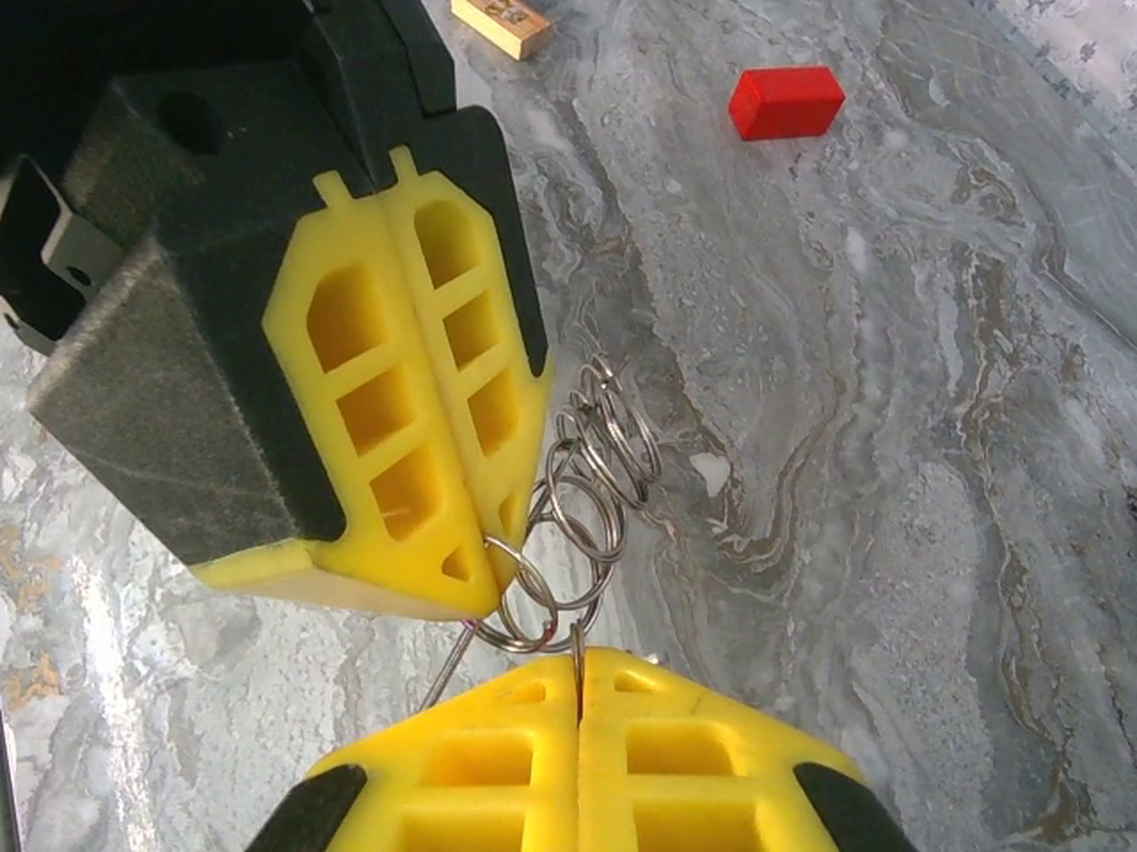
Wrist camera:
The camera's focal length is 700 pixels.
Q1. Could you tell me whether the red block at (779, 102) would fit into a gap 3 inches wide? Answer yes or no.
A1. yes

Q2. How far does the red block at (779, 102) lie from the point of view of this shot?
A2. about 16.1 inches

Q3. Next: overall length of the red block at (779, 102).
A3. about 2.7 inches

